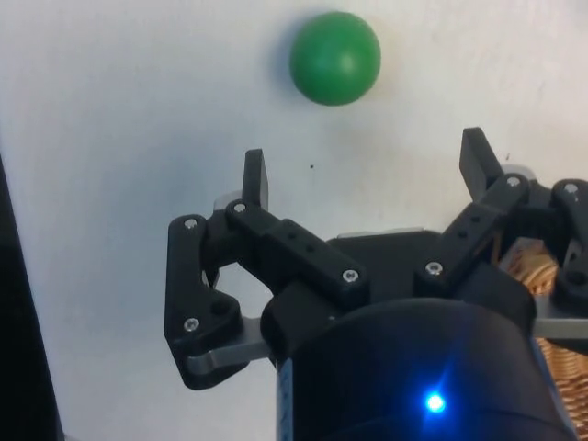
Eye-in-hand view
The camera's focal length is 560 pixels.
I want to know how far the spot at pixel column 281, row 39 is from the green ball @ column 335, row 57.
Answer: about 4.9 cm
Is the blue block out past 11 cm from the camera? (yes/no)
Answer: not in view
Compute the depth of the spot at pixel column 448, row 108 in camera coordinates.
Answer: about 30.9 cm
